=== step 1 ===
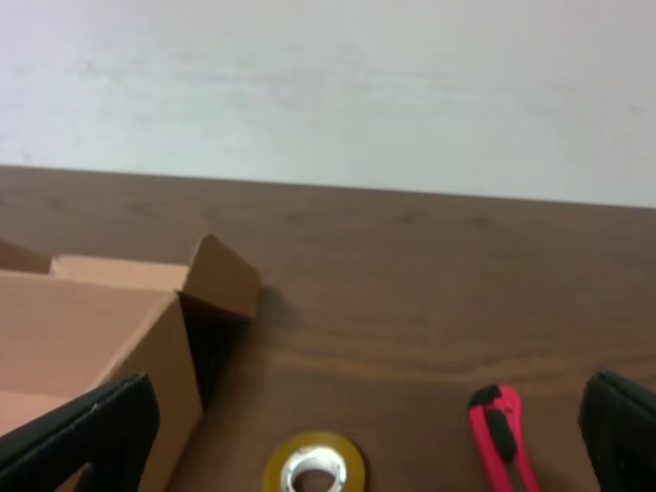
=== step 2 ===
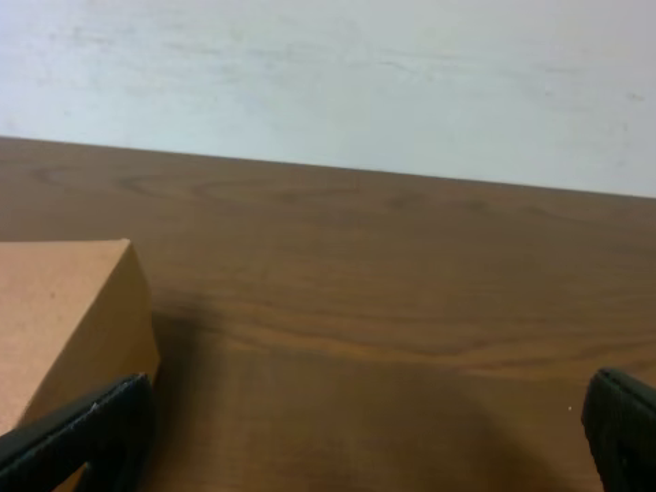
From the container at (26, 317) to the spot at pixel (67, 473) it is 161 mm.
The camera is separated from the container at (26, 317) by 206 mm.
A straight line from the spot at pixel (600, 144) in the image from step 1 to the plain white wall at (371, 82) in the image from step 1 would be 302 mm long.
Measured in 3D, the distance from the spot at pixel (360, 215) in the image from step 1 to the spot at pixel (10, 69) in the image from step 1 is 504 mm.
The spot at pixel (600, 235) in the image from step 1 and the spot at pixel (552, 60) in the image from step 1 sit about 215 mm from each other.
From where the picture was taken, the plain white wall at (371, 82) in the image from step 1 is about 546 mm away.
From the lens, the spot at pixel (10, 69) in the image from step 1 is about 619 mm away.
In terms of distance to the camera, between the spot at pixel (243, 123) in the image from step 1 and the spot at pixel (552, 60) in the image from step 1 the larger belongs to the spot at pixel (243, 123) in the image from step 1.
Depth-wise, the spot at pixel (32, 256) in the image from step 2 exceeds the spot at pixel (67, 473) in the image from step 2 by 174 mm.
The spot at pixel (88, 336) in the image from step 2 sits 211 mm from the camera.
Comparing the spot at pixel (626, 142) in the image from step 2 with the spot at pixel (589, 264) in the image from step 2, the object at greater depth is the spot at pixel (626, 142) in the image from step 2.
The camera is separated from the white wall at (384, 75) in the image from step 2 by 538 mm.
